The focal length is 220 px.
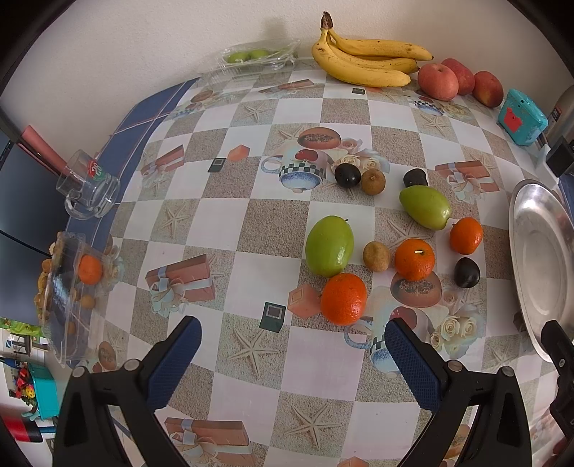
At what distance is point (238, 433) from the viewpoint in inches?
5.63

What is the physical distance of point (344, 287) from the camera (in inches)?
5.98

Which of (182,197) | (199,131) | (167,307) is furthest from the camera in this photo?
(199,131)

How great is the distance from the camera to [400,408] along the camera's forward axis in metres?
0.130

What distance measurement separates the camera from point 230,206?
9.53 inches

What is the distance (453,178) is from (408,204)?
0.317 ft

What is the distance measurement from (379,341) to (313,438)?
10.9cm

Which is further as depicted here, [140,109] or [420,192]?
[140,109]

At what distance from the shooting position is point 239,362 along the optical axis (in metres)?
0.175

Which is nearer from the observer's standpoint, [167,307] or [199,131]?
[167,307]

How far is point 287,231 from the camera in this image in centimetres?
21.7

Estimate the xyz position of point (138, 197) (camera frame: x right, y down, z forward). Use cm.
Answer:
(-23.3, -6.1, 28.9)

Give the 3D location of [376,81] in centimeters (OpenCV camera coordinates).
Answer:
(13.9, -24.5, 27.1)

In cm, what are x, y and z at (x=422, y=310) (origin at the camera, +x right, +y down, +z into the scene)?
(12.1, 6.6, 16.2)

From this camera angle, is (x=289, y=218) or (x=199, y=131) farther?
(x=199, y=131)

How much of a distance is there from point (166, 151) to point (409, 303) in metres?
0.396

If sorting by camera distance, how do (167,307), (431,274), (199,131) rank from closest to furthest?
(431,274) < (167,307) < (199,131)

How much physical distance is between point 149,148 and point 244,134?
19.6 cm

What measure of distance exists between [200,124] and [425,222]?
1.138ft

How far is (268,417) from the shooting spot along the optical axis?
148mm

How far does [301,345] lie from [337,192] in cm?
15.3

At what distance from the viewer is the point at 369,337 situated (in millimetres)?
163

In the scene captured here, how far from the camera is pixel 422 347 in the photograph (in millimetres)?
71
